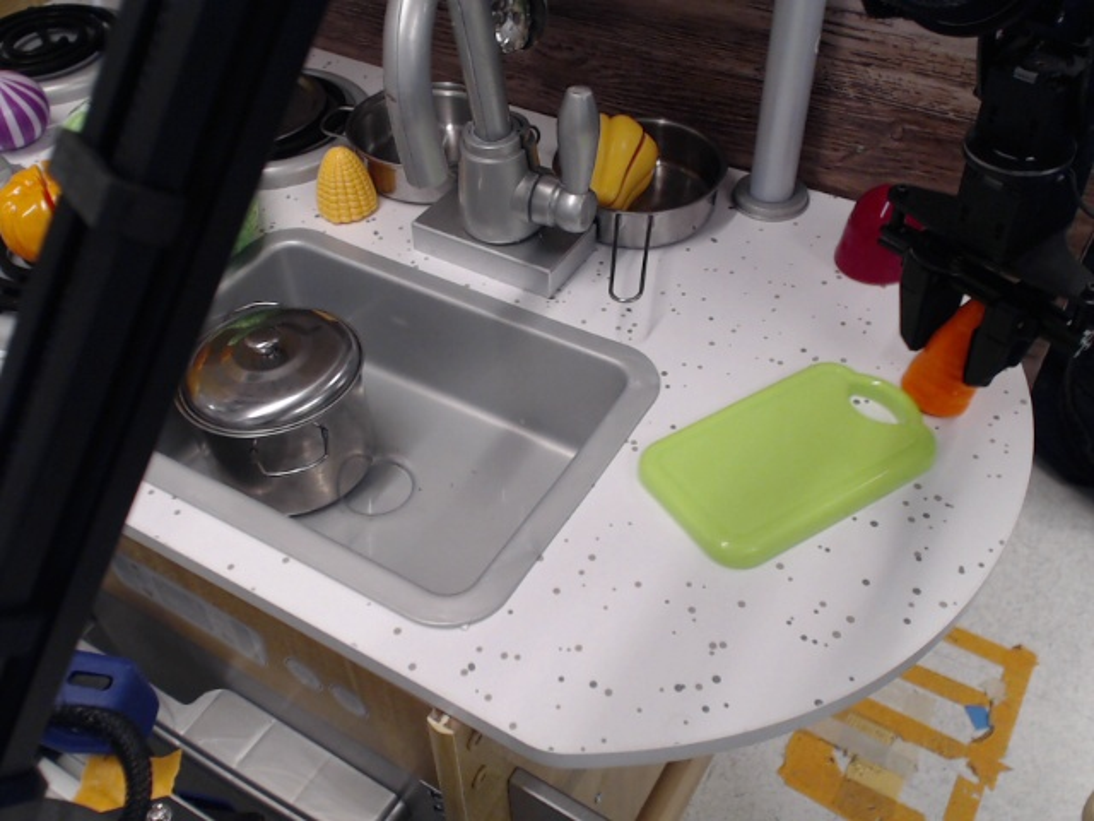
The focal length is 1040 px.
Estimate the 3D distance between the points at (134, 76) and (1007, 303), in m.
0.368
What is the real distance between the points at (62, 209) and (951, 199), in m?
0.389
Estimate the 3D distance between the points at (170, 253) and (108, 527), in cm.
5.1
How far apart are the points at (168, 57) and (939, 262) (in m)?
0.377
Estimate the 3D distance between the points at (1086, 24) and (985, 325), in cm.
13.0
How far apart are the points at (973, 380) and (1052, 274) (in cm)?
6.1
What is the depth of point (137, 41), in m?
0.151
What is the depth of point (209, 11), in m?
0.144
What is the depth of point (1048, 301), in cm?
42.9
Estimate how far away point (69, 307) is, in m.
0.159
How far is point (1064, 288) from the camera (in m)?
0.406
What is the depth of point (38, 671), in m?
0.185
